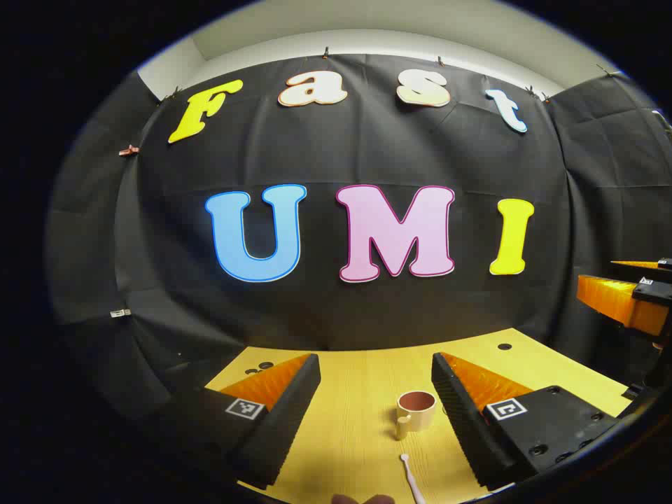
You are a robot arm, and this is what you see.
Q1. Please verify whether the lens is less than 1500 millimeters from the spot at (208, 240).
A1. yes

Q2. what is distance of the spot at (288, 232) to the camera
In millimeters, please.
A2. 642 millimeters

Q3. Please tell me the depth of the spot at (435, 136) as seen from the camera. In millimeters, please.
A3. 580 millimeters

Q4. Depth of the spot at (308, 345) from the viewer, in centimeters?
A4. 71.4 centimeters

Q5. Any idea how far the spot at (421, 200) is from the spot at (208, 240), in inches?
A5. 26.7 inches

